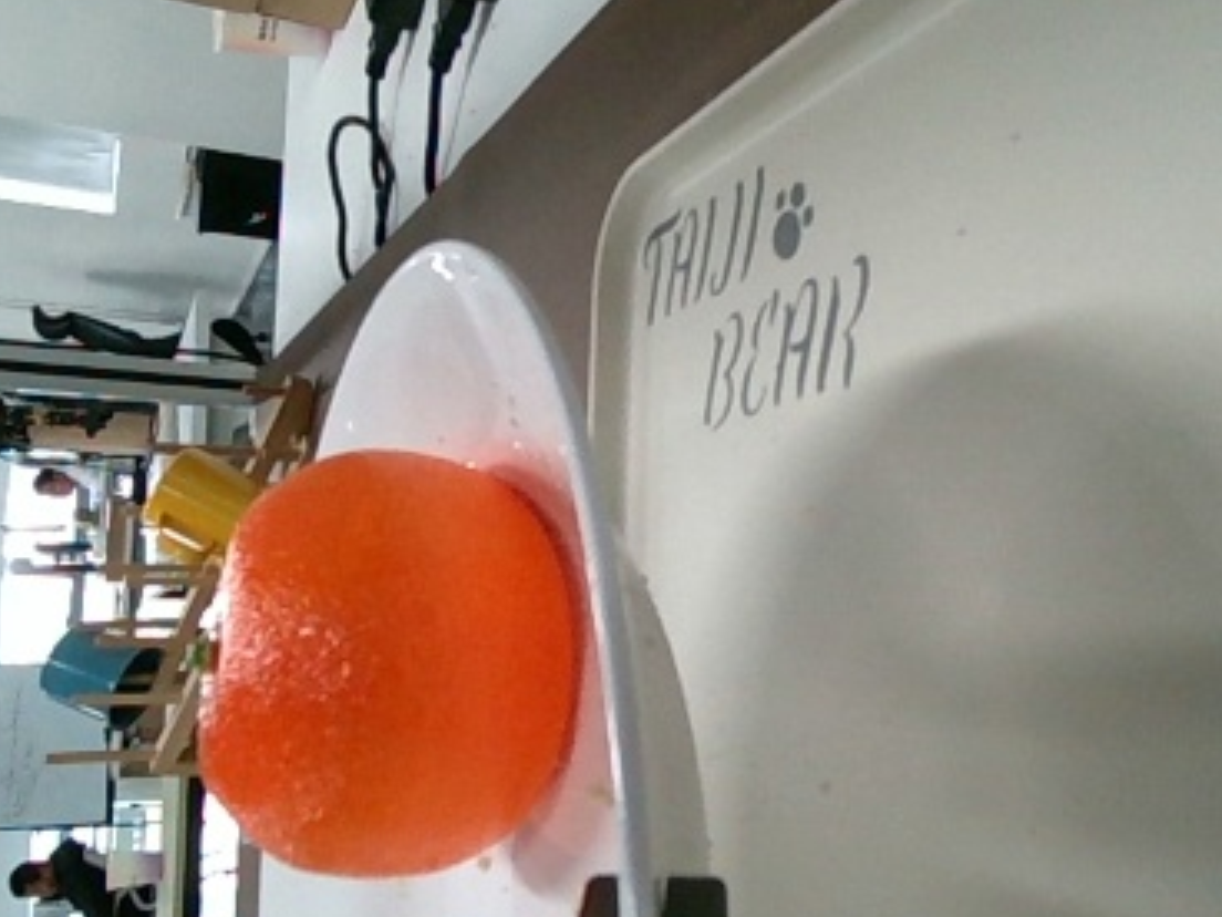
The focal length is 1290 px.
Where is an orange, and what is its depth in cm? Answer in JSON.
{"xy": [386, 719], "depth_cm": 19.5}
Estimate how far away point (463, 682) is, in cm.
19.9
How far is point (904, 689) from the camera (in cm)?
26.0
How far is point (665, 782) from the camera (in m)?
0.156
